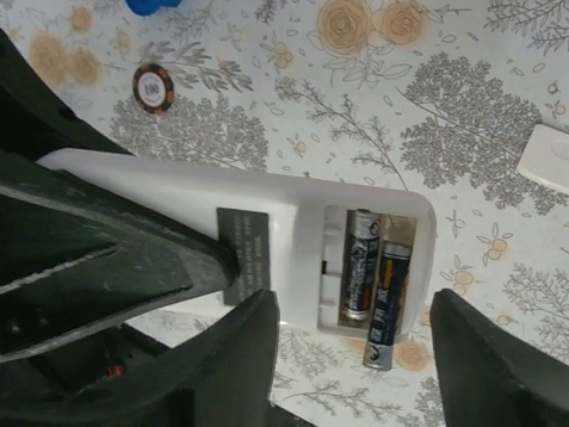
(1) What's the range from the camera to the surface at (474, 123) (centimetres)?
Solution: The depth is 33.3 cm.
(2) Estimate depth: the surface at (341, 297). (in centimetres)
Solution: 17.0 cm from the camera.
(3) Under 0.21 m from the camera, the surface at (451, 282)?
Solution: No.
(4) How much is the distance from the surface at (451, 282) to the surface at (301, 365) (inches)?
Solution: Approximately 6.4 in.
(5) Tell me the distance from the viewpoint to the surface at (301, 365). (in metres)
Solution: About 0.456 m.
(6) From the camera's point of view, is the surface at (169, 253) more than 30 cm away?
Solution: No.
